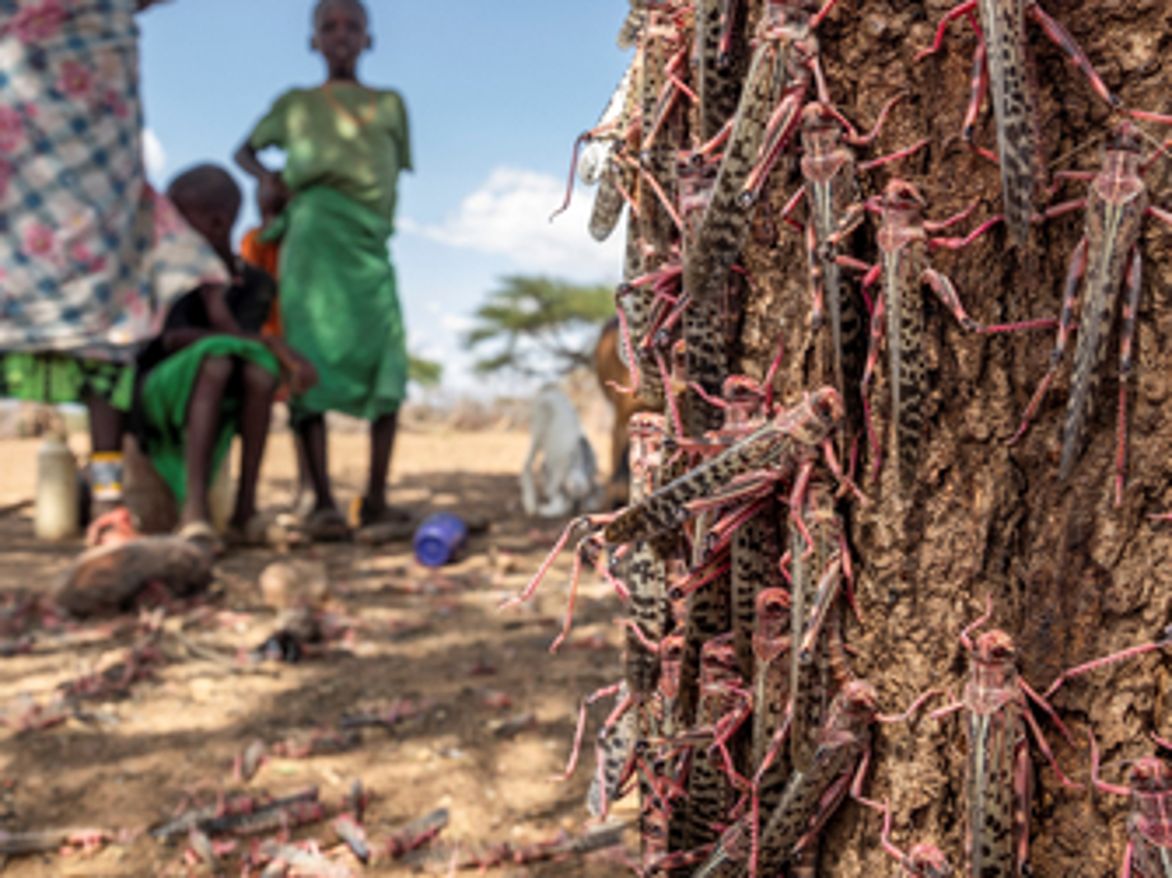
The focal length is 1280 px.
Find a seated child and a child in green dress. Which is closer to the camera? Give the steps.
Seated child: pixel (215, 365), depth ≈ 260.4 cm
Child in green dress: pixel (341, 250), depth ≈ 289.8 cm
Compare the depths: 260.4 < 289.8
Answer: seated child
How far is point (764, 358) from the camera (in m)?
0.89
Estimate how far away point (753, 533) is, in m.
0.88
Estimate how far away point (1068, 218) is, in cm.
82.8
